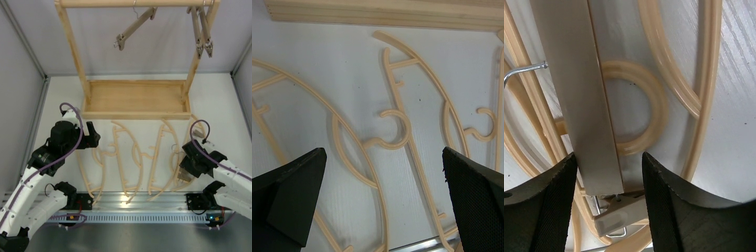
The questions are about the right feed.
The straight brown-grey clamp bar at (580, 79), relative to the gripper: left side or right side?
Should be left.

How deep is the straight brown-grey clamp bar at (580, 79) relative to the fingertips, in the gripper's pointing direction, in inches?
About 0.3 inches.

